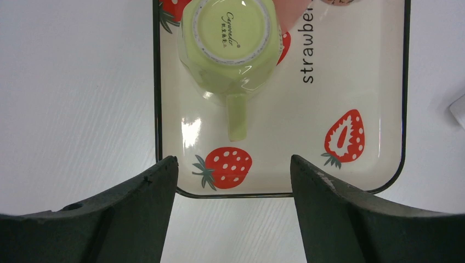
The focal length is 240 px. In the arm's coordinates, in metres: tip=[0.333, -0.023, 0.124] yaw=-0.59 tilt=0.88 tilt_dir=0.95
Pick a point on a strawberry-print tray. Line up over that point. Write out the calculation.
Strawberry-print tray: pixel (327, 112)
Where the gripper would land: (231, 148)
Gap right in the image ≈ 0.106 m
Gap up in the image ≈ 0.039 m
Image right, in the arm's axes = (cos(yaw), sin(yaw)) = (cos(-0.59), sin(-0.59)) = (0.831, -0.556)
Image up, in the arm's axes = (-sin(yaw), cos(yaw)) = (0.556, 0.831)
Move = gap right × image right + gap up × image up = 0.106 × (0.831, -0.556) + 0.039 × (0.556, 0.831) = (0.110, -0.027) m
Goal = tip + move = (0.333, -0.023) + (0.110, -0.027) = (0.443, -0.050) m
Distance to move = √(0.110² + (-0.027)²) = 0.113 m
Lined up to begin with (within 0.02 m)? 0.113 ≥ 0.02, so no
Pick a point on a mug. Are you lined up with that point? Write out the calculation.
Mug: pixel (230, 41)
Where the gripper would land: (231, 148)
Gap right in the image ≈ 0.000 m
Gap up in the image ≈ 0.074 m
Image right, in the arm's axes = (cos(yaw), sin(yaw)) = (cos(-0.59), sin(-0.59)) = (0.831, -0.556)
Image up, in the arm's axes = (-sin(yaw), cos(yaw)) = (0.556, 0.831)
Move = gap right × image right + gap up × image up = 0.000 × (0.831, -0.556) + 0.074 × (0.556, 0.831) = (0.041, 0.061) m
Goal = tip + move = (0.333, -0.023) + (0.041, 0.061) = (0.374, 0.038) m
Distance to move = √(0.041² + 0.061²) = 0.073 m
Lined up (within 0.02 m)? 0.073 ≥ 0.02, so no
